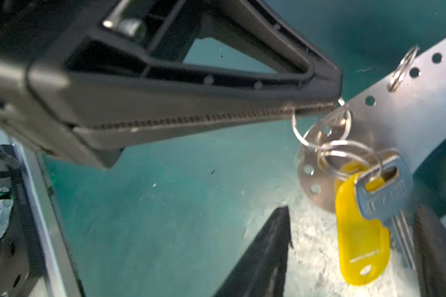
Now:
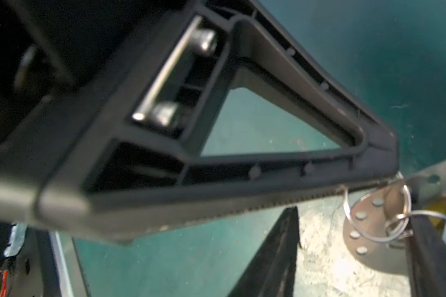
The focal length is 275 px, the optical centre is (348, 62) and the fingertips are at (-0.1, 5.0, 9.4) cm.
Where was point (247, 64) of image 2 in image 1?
[210, 11]
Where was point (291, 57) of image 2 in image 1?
[246, 1]
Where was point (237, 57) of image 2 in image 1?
[200, 3]
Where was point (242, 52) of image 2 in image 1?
out of view
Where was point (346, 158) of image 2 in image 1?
[293, 83]
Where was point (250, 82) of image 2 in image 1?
[214, 30]
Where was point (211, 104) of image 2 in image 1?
[174, 35]
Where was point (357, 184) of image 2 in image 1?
[302, 105]
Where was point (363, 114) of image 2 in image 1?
[312, 52]
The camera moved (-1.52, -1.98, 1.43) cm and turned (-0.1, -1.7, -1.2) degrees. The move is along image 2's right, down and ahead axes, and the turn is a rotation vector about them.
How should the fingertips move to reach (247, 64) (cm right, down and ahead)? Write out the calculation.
Same point in image 1: (210, 11)
Lens distortion: small, but non-square pixels can throw off triangulation
Estimated depth: about 10.1 cm
Right of the camera = (x - centre x) * depth / focal length = (247 - 348) * 10.1 / 275 = -3.7 cm
Down from the camera = (y - centre y) * depth / focal length = (64 - 62) * 10.1 / 275 = 0.1 cm
From the fingertips = (right, down, depth) - fingertips = (-3.7, 0.1, 10.1) - (-0.1, 5.0, 9.4) = (-3.6, -4.9, 0.7) cm
If I closed now, would that point be between the fingertips? no
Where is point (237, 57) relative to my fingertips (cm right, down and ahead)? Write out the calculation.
Same point in image 1: (200, 3)
Lens distortion: small, but non-square pixels can throw off triangulation
Estimated depth: about 9.7 cm
Right of the camera = (x - centre x) * depth / focal length = (237 - 348) * 9.7 / 275 = -3.9 cm
Down from the camera = (y - centre y) * depth / focal length = (57 - 62) * 9.7 / 275 = -0.2 cm
From the fingertips = (right, down, depth) - fingertips = (-3.9, -0.2, 9.7) - (-0.1, 5.0, 9.4) = (-3.8, -5.2, 0.3) cm
If I closed now, would that point be between the fingertips? no
